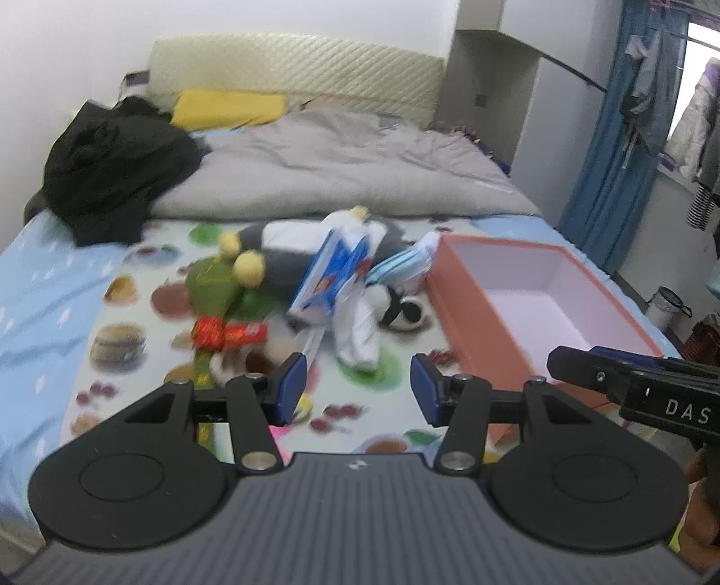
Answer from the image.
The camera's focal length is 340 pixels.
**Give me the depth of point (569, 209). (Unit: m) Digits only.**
2.23

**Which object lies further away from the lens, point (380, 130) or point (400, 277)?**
point (380, 130)

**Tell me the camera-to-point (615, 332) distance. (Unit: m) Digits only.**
0.47

